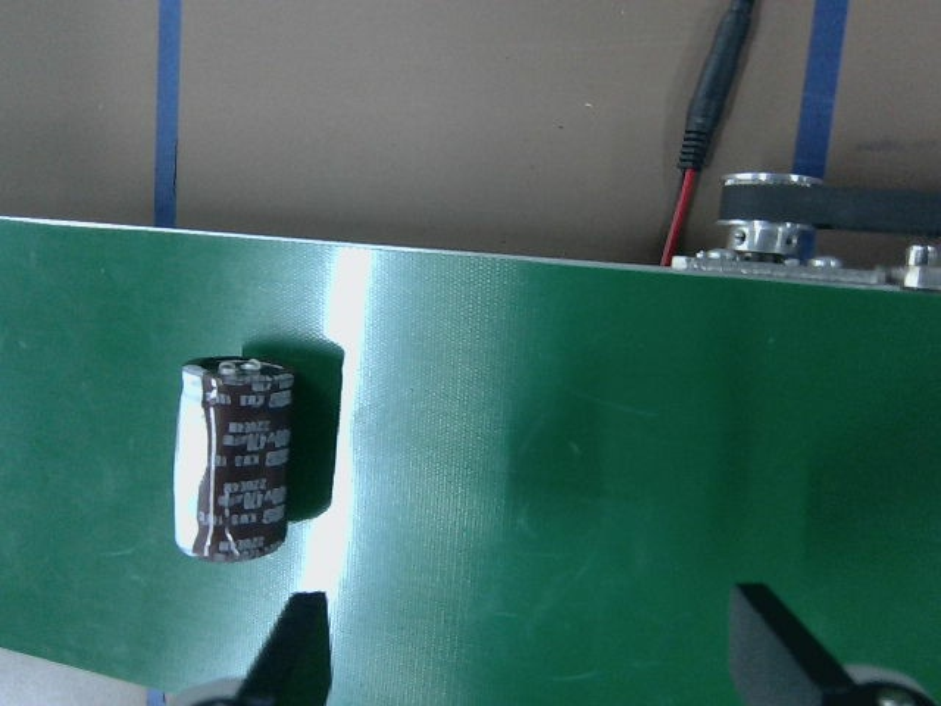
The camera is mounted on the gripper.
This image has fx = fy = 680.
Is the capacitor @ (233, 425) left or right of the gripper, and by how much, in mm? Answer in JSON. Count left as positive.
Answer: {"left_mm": 77}
